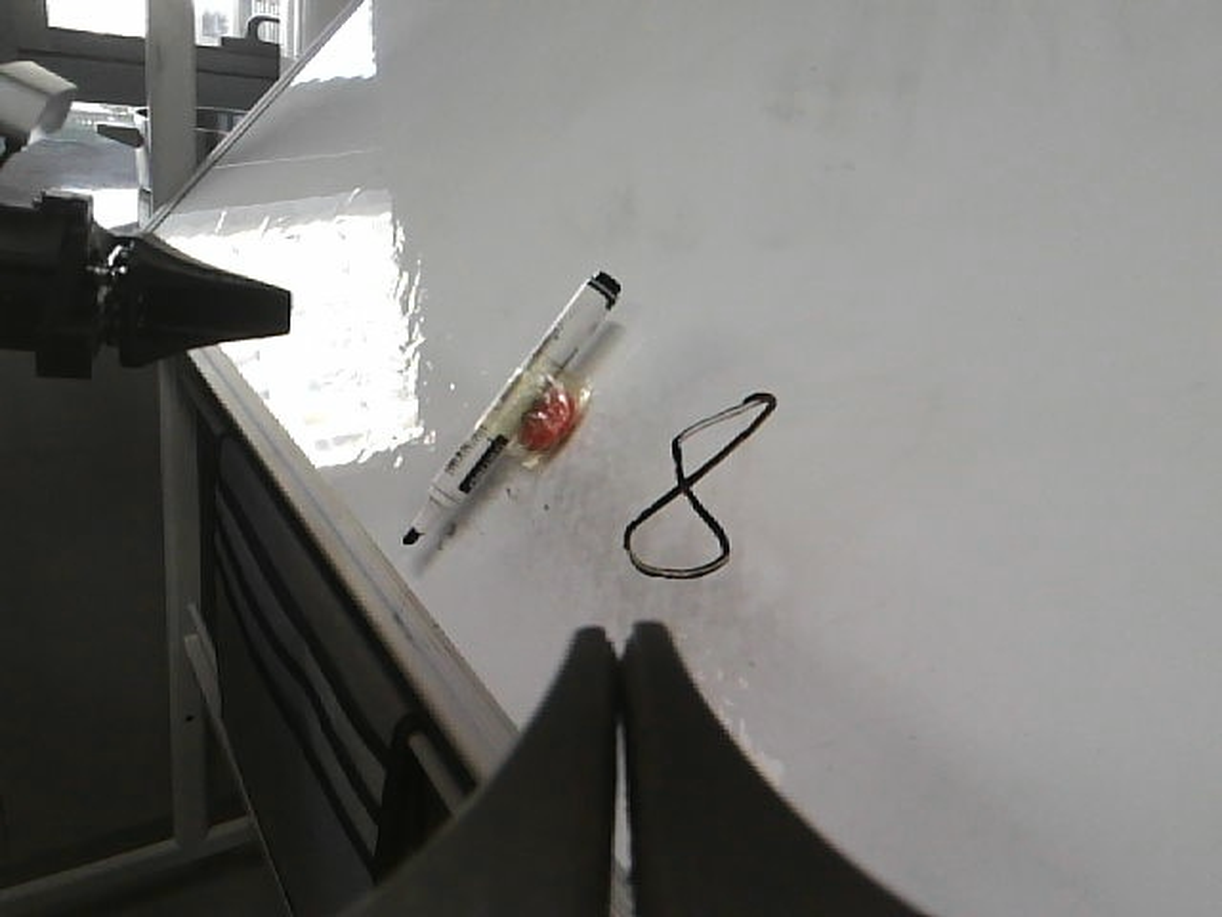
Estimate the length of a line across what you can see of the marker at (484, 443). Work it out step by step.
Actual span ~ 14.5 cm
Endpoints: (408, 543), (612, 278)
Apparent span = sqrt((612 - 408)**2 + (543 - 278)**2) = 334 px
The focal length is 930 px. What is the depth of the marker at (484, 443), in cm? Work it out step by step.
Depth = focal length * actual span / apparent span = 930 * 14.5 / 334 = 40.4 cm
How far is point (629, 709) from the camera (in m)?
0.089
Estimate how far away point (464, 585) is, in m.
0.376
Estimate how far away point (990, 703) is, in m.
0.242
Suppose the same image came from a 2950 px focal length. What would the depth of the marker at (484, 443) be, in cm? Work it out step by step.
Depth = focal length * actual span / apparent span = 2950 * 14.5 / 334 = 128.1 cm
